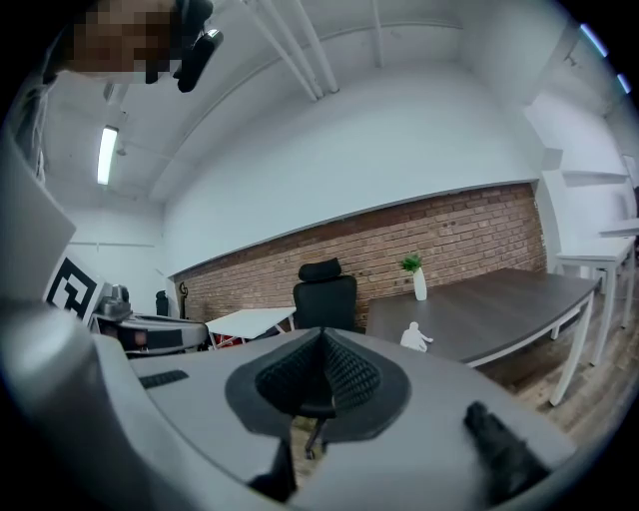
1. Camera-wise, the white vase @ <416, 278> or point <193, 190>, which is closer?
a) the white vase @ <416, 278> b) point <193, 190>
a
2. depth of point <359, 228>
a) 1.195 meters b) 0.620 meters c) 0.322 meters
a
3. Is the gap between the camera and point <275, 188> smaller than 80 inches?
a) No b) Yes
b
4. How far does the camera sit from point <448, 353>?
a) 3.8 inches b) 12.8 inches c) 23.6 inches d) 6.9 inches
b
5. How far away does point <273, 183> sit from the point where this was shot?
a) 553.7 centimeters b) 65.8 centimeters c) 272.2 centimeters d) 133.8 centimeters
d
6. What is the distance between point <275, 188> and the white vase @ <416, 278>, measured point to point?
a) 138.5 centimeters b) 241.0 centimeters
a
